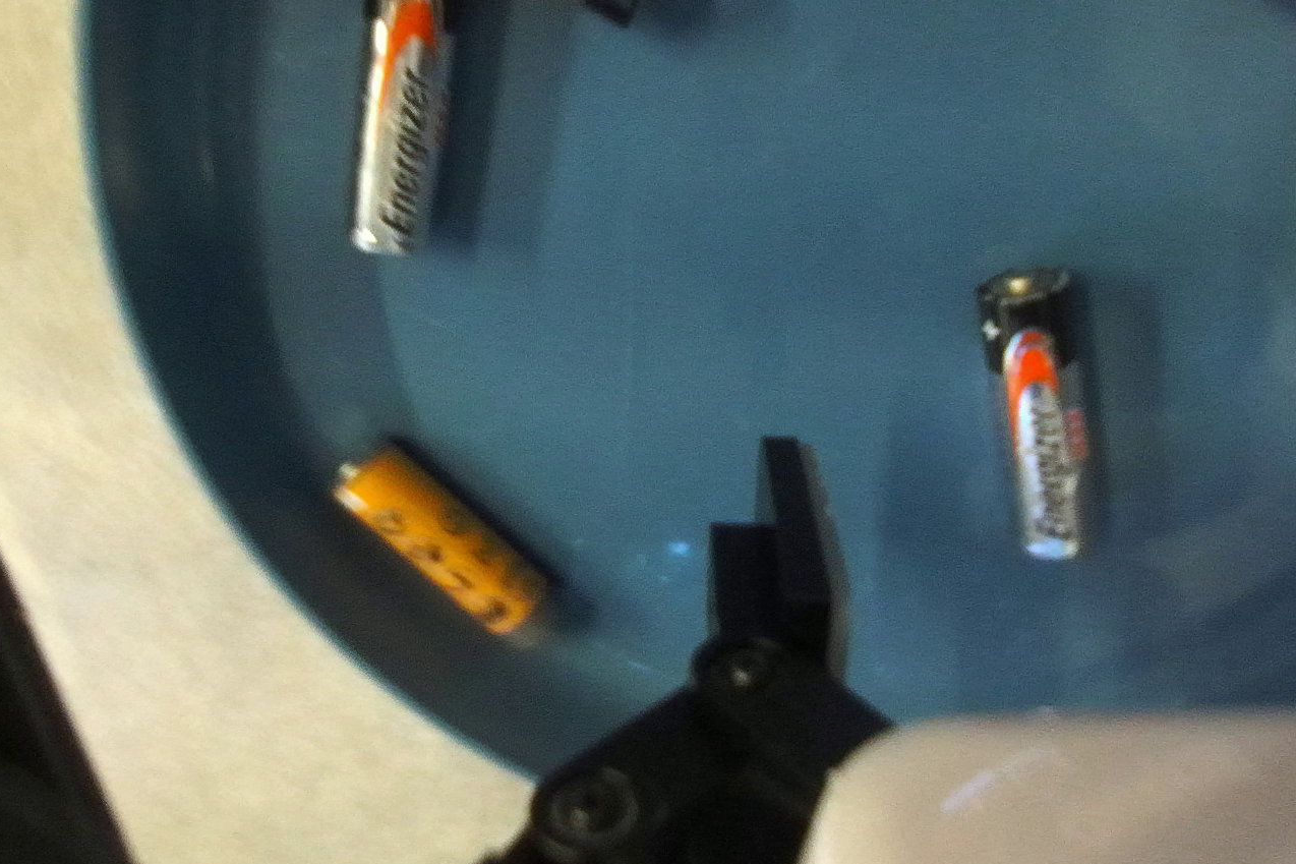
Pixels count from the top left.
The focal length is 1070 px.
- Measure longest side of the battery seen at column 1027, row 295. Give it in inches. Round it. Number only.
= 2
